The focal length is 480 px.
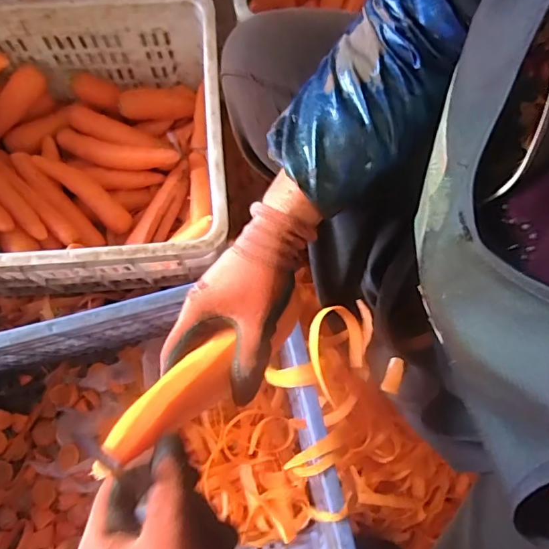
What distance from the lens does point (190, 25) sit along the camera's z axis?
687mm

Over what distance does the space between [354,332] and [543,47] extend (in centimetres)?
36.9

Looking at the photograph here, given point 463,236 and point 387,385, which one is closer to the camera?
point 463,236

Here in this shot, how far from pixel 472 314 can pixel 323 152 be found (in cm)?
15.8

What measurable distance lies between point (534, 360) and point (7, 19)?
2.533ft

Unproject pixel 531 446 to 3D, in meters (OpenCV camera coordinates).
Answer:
(0.140, 0.095, 0.266)

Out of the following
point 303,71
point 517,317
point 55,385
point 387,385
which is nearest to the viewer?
point 517,317

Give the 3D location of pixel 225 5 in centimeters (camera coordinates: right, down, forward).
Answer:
(-11.2, -59.6, 107.7)

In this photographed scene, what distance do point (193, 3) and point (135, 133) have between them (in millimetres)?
232

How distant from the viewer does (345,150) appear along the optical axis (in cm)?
35.1

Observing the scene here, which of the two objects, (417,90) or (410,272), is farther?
(410,272)

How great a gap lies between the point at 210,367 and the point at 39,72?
63.9 centimetres

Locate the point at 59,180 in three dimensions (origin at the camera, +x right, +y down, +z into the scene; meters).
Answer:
(-0.338, -0.147, 0.740)

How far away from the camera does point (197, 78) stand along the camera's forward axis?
0.805m

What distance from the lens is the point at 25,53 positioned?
0.731 meters

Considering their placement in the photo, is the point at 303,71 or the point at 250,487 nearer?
the point at 303,71

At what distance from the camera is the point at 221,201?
578 millimetres

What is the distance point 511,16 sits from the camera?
223 mm

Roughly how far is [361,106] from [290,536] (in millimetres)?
554

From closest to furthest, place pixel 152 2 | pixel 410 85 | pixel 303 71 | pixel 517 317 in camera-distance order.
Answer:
pixel 517 317
pixel 410 85
pixel 303 71
pixel 152 2

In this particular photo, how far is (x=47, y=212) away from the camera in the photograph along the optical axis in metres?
0.704

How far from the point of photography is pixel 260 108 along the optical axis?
1.364 ft

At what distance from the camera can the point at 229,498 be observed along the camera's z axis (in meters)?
0.674
